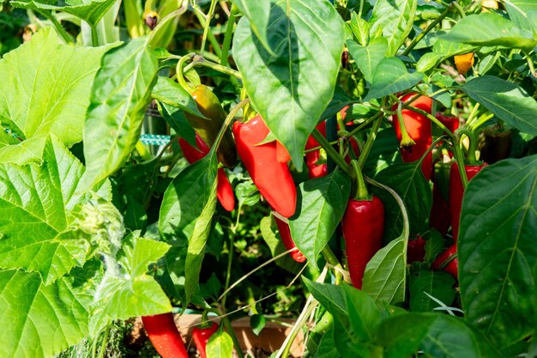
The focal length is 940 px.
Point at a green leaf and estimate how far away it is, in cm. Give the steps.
Position in the image: (117, 108)
Edges: (93, 184), (139, 38)
Size in pixels = sqrt((139 - 93)^2 + (184 - 38)^2) = 153 px
Real size ≈ 10.3 cm
Depth = focal length * real size / size in pixels = 940 * 10.3 / 153 = 63.3 cm
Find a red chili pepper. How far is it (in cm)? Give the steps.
Position in the image: (265, 166)
Edges: (241, 122), (292, 215)
Size in pixels = sqrt((292 - 241)^2 + (215 - 122)^2) = 106 px
Real size ≈ 8.9 cm
Depth = focal length * real size / size in pixels = 940 * 8.9 / 106 = 78.9 cm
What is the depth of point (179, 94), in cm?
74.8
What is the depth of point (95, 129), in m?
0.629
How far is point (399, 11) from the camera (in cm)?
78.1
